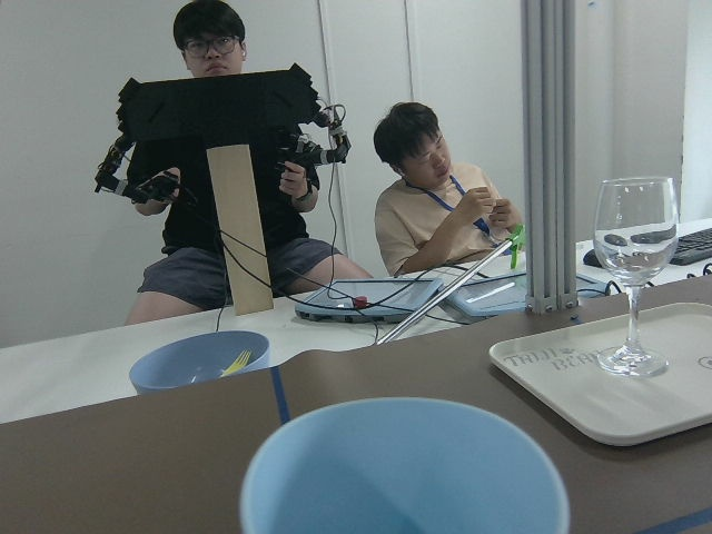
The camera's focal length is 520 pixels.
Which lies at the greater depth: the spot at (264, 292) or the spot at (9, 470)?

the spot at (264, 292)

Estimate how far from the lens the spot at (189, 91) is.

around 111.9 cm

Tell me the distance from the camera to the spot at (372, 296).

around 117.9 cm

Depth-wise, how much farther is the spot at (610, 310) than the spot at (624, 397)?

around 20.5 cm

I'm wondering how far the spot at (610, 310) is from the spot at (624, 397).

around 23.2 cm

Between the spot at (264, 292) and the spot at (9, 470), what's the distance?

around 75.2 cm

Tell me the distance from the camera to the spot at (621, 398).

around 48.7 cm

